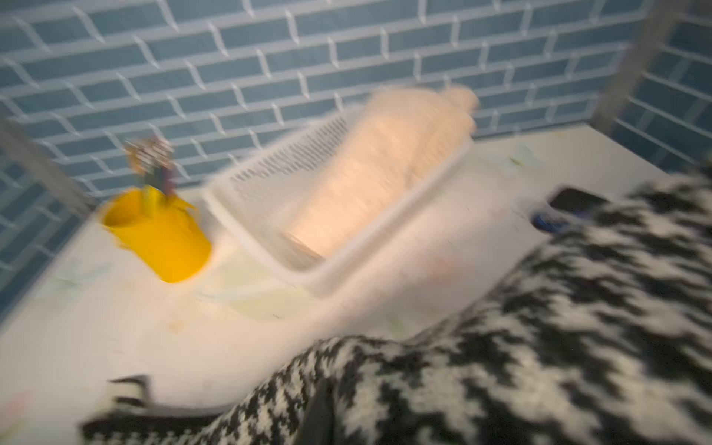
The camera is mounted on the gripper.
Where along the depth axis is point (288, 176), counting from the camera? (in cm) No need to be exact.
45 centimetres.
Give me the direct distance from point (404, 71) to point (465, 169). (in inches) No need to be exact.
8 inches.
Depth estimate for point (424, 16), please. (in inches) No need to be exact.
16 inches.
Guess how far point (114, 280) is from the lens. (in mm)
412 millimetres.
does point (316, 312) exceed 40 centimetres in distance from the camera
No.
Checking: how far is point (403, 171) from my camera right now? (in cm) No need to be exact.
34 centimetres.
